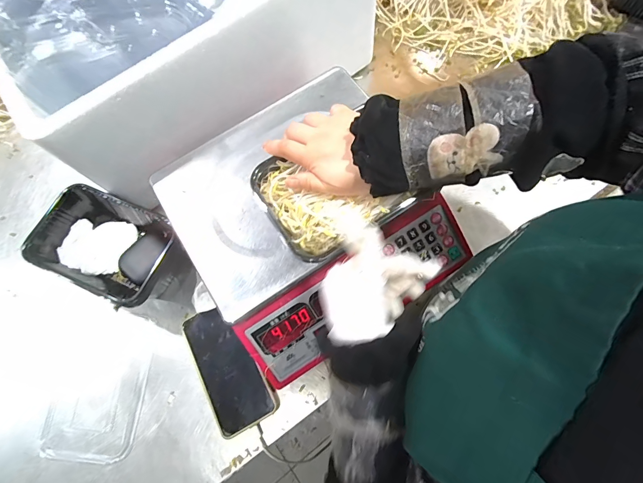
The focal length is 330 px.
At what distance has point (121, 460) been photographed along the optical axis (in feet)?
1.334

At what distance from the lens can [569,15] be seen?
57.7 centimetres

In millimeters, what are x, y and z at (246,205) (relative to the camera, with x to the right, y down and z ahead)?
(-90, -43, 401)

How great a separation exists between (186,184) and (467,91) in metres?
0.322

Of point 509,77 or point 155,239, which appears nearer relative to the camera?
point 509,77

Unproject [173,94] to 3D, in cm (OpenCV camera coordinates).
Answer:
(-17.6, -17.4, 39.6)

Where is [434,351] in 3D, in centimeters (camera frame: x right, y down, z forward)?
(8.3, 8.1, 24.7)

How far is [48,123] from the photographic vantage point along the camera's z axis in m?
0.342

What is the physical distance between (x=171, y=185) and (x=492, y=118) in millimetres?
353

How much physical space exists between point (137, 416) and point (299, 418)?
209mm

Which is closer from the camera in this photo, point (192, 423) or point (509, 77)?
point (509, 77)

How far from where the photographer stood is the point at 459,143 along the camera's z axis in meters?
0.261

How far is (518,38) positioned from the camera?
553 millimetres

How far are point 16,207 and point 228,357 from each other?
17.09 inches

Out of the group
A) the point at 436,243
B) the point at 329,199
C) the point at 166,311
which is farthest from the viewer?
the point at 166,311

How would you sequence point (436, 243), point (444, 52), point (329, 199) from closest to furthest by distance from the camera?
point (329, 199) → point (436, 243) → point (444, 52)

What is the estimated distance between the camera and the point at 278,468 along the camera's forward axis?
1054 mm

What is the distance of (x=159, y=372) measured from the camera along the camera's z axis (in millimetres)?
444

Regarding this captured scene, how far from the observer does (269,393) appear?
412 mm

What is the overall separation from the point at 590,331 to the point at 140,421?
485mm

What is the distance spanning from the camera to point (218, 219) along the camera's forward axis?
0.393m

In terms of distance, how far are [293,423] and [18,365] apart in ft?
1.246
